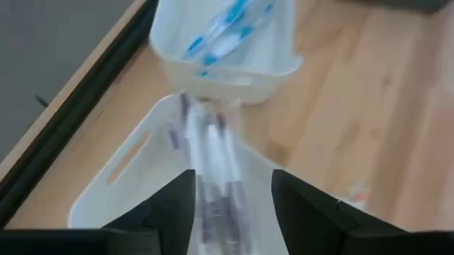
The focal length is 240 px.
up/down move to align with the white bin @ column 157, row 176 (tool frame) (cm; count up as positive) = -6.9
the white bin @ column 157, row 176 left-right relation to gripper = left
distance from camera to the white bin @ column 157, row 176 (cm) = 25.3
